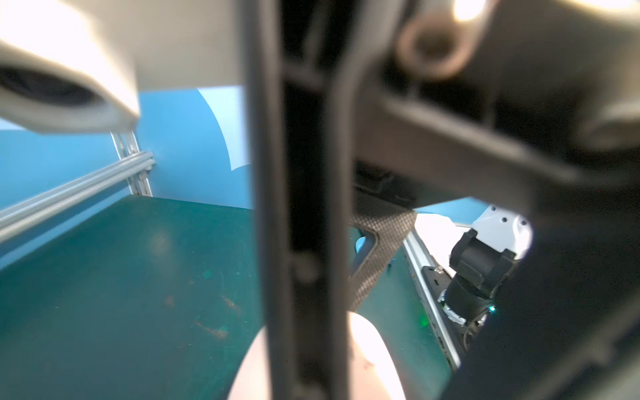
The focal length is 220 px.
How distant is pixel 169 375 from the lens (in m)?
0.272

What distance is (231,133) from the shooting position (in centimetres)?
55.9

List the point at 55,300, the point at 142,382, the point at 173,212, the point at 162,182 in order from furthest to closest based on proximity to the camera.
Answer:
the point at 162,182 → the point at 173,212 → the point at 55,300 → the point at 142,382

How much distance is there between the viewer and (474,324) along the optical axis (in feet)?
1.182

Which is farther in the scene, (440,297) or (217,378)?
(440,297)

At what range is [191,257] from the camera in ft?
1.428

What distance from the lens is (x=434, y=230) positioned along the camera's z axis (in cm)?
58.6

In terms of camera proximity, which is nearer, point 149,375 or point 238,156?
point 149,375

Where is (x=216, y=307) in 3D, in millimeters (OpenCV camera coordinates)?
(-154, 124, 354)

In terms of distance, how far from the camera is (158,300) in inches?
13.92

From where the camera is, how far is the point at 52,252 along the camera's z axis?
410mm

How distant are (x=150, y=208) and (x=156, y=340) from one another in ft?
1.194

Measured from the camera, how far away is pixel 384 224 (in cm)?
9.3

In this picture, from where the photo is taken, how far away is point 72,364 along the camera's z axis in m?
0.270

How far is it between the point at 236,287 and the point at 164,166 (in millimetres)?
424

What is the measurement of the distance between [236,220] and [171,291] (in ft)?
0.706

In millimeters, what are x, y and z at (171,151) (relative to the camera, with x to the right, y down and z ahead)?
(-372, -173, 585)

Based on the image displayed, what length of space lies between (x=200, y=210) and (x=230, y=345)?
36.7cm

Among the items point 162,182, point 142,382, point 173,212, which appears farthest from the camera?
point 162,182

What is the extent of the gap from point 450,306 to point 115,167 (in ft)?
2.427

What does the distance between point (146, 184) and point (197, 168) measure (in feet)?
0.511

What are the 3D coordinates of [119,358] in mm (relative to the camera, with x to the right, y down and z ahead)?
(-245, 158, 281)

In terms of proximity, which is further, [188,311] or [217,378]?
[188,311]
